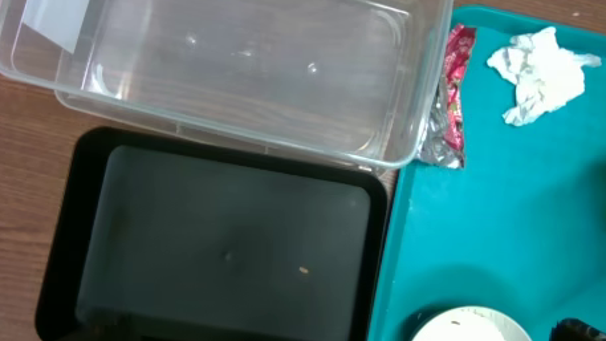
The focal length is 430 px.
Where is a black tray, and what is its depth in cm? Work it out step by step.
Position in the image: (219, 240)
Endpoints: (56, 232), (373, 288)
Size in pixels = √((373 − 56)² + (288 − 232)²) = 322 px
True size ≈ 27.6 cm
Depth = focal length × true size / size in pixels = 430 × 27.6 / 322 = 36.9 cm
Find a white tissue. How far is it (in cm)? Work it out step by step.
Position in the image: (540, 67)
Endpoints: (535, 33), (557, 108)
Size in pixels = √((557 − 535)² + (108 − 33)²) = 78 px
True size ≈ 7.4 cm
Depth = focal length × true size / size in pixels = 430 × 7.4 / 78 = 40.8 cm
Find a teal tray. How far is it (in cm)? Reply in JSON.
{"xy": [508, 243], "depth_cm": 41.6}
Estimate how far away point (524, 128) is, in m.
0.42
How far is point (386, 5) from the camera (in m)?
0.42
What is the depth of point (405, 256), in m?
0.41
